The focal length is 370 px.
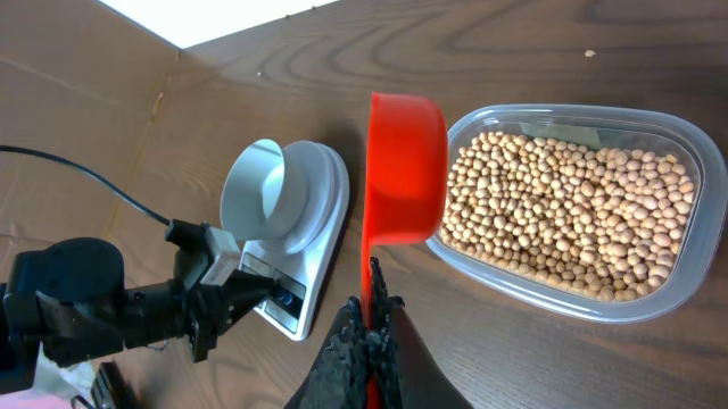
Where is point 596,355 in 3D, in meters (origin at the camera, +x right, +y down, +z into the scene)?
(0.154, 0.100, 0.239)

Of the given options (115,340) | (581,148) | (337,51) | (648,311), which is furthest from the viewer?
(337,51)

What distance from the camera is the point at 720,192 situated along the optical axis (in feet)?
0.551

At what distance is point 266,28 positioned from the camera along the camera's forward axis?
2.317 ft

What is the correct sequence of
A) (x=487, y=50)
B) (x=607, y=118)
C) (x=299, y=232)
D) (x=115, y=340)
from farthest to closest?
(x=299, y=232)
(x=487, y=50)
(x=115, y=340)
(x=607, y=118)

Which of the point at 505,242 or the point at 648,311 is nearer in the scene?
the point at 648,311

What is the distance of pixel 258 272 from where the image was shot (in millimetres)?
468

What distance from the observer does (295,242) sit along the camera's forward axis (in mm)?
411

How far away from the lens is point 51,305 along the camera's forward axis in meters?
0.262

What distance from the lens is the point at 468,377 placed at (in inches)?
11.31

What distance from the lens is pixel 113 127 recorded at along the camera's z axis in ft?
3.153

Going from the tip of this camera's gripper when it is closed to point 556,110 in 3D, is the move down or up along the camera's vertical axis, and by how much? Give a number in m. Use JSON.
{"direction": "up", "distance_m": 0.093}

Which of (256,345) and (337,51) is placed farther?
(337,51)

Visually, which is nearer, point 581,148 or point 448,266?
point 581,148

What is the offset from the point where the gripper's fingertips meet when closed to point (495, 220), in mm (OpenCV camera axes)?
(90, -22, 151)

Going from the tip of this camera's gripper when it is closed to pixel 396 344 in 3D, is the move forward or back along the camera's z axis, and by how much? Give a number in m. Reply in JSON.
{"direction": "back", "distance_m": 0.022}

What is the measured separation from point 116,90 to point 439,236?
1028 millimetres

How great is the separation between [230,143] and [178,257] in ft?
1.131

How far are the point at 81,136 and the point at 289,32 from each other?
25.74 inches

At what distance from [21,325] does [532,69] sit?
1.491 ft

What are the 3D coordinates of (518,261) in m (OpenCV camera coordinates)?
(0.103, 0.039, 0.240)

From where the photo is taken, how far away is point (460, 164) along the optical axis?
0.274 meters

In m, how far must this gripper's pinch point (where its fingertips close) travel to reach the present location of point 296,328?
0.331

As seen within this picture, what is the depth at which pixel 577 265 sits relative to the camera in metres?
0.227

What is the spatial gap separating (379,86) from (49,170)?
89.4cm

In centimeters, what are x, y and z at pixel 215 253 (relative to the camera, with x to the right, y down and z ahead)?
(-13.1, 4.7, 33.3)

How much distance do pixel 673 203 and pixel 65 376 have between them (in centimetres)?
133.9
